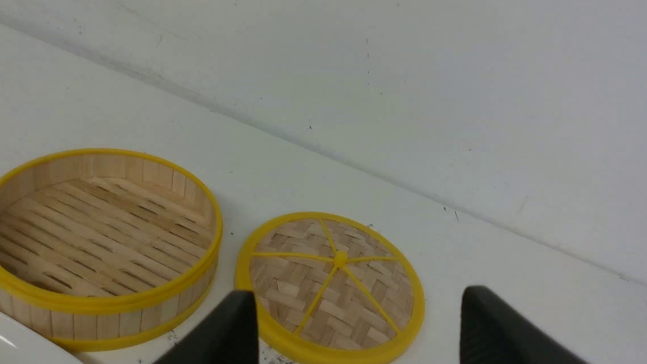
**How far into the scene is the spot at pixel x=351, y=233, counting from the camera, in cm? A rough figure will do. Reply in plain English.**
Around 63 centimetres.

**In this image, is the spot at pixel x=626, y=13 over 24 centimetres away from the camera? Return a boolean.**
True

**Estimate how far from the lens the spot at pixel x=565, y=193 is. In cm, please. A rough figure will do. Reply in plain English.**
It's 73 centimetres away.

